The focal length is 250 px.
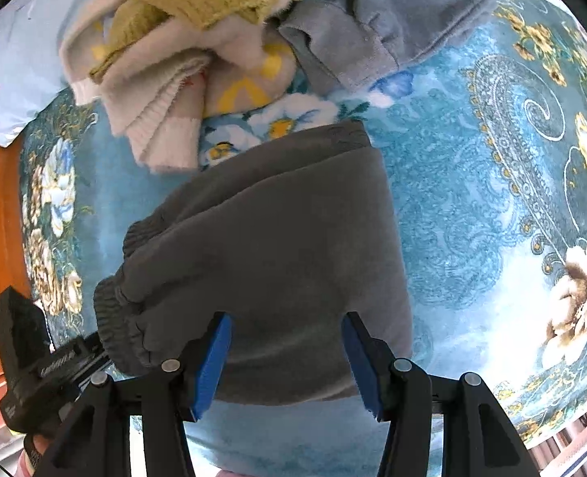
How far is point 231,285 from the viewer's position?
0.14 m

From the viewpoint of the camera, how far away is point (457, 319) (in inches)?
7.41

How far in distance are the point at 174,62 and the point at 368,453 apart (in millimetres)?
487

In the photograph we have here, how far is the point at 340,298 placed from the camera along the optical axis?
0.13 meters

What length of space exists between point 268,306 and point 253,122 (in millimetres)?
174

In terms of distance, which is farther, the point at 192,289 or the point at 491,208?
the point at 491,208

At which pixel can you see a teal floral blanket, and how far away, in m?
(469, 201), 0.177 m

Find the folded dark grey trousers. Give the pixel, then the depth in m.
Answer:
(277,258), 0.140 m

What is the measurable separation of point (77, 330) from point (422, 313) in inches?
24.06

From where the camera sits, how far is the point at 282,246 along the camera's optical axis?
5.49 inches

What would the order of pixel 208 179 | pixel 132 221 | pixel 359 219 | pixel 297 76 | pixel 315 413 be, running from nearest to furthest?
pixel 359 219 → pixel 208 179 → pixel 297 76 → pixel 315 413 → pixel 132 221

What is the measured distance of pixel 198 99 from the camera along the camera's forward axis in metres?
0.21

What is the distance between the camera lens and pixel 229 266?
0.14m

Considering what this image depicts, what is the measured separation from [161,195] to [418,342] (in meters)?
0.31

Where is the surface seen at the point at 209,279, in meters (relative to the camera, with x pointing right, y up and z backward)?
(-0.050, -0.025, -0.143)

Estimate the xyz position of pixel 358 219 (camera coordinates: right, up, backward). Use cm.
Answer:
(3.6, 1.1, -13.8)

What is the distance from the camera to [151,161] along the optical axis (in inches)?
9.07

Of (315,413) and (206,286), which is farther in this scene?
(315,413)

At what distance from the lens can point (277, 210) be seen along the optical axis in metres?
0.14
